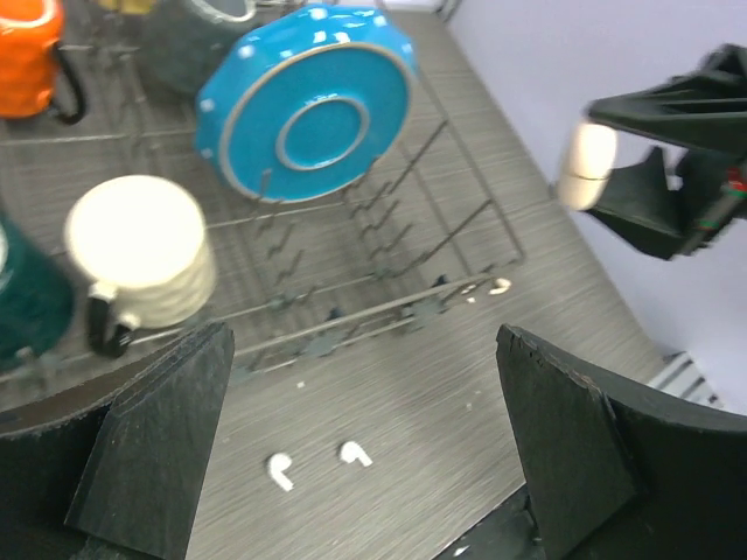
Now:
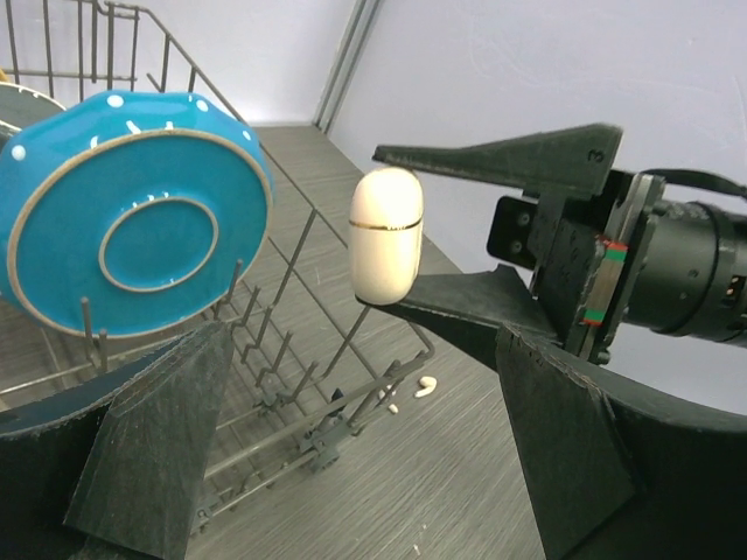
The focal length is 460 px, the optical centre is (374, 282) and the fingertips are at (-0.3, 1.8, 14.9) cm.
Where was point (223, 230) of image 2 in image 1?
[369, 127]
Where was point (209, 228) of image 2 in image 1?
[358, 124]
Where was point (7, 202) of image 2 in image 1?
[233, 91]
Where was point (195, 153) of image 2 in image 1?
[366, 63]
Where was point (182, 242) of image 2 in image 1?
[338, 133]
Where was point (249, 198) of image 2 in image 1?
[394, 103]
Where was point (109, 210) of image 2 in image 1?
[294, 104]
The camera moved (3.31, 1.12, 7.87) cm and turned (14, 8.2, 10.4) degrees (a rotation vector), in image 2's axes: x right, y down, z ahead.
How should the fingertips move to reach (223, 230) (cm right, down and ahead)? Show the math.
In image 1: (369, 127)
Lens distortion: small
Corrected for the turn = (369, 127) rotated by (-14, -8.2, -10.4) degrees = (287, 252)
Parallax in x = 287 - 223 = 64 px
Pixels from centre = 287 - 374 = -87 px
Depth = (focal length * move right - pixels from centre * move ahead) / parallax = (460 * 3.31 - (-87) * 7.87) / 64 = (1522.6 - (-684.69)) / 64 = 2207.29 / 64 = 34.5 cm
Right of the camera = (x - centre x) * depth / focal length = (223 - 374) * 34.5 / 460 = -11.3 cm
Down from the camera = (y - centre y) * depth / focal length = (230 - 282) * 34.5 / 460 = -3.9 cm
From the fingertips = (right, down, depth) - fingertips = (-11.3, -3.9, 34.5) - (-0.3, 1.8, 14.9) = (-11.0, -5.7, 19.6) cm
Would the fingertips close on that exact spot? no
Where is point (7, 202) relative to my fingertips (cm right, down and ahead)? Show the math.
In image 1: (233, 91)
Lens distortion: small
Corrected for the turn = (233, 91) rotated by (-14, -8.2, -10.4) degrees = (146, 239)
Parallax in x = 146 - 7 = 139 px
Pixels from centre = 146 - 374 = -228 px
Depth = (focal length * move right - pixels from centre * move ahead) / parallax = (460 * 3.31 - (-228) * 7.87) / 139 = (1522.6 - (-1794.36)) / 139 = 3316.96 / 139 = 23.9 cm
Right of the camera ≈ -19.4 cm
Down from the camera ≈ -4.2 cm
From the fingertips = (right, down, depth) - fingertips = (-19.4, -4.2, 23.9) - (-0.3, 1.8, 14.9) = (-19.1, -6.0, 9.0) cm
Would the fingertips close on that exact spot? no
